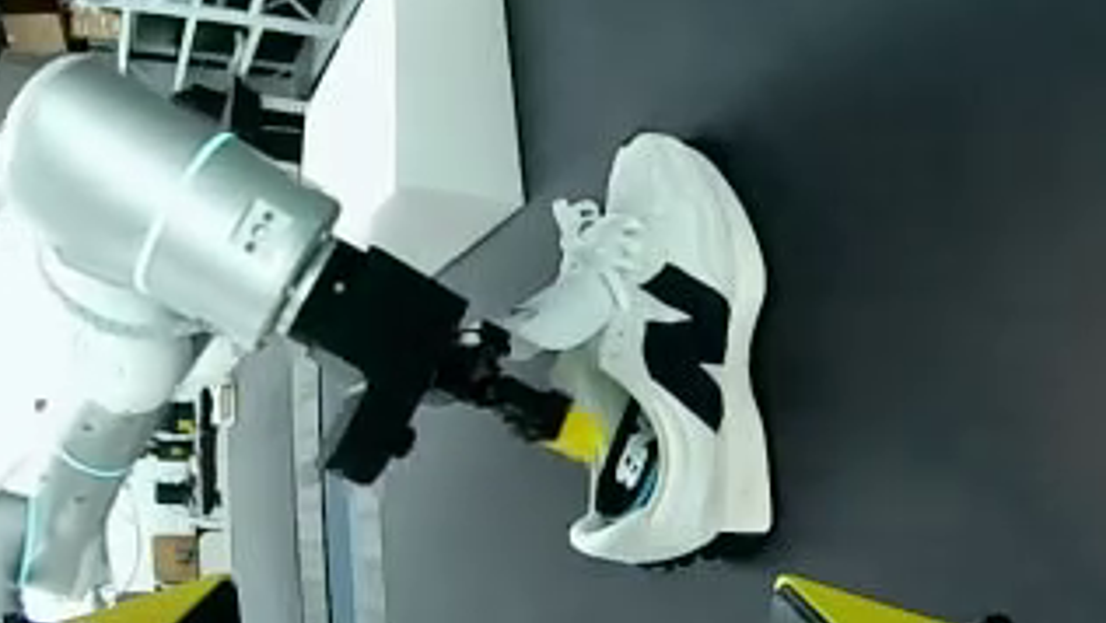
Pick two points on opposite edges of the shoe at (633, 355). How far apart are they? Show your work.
Actual span ~ 13.4 cm
Opposite edges: (557, 378), (758, 318)
Apparent span = sqrt((758 - 557)**2 + (378 - 318)**2) = 210 px
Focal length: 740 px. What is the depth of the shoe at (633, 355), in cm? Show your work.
Depth = focal length * actual span / apparent span = 740 * 13.4 / 210 = 47.2 cm
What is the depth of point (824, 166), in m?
0.414
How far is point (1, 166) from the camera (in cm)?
31.9
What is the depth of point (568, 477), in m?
0.638
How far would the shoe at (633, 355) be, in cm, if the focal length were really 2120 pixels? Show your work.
Depth = focal length * actual span / apparent span = 2120 * 13.4 / 210 = 135.3 cm
